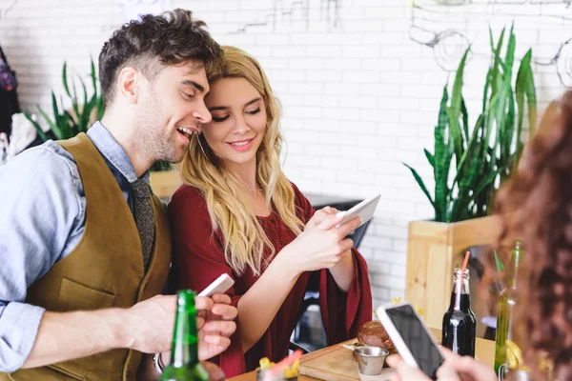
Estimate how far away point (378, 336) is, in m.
1.88
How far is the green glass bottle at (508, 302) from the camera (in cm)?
193.7
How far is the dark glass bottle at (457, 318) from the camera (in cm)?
187.5
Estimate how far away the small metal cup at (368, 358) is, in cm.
176.6
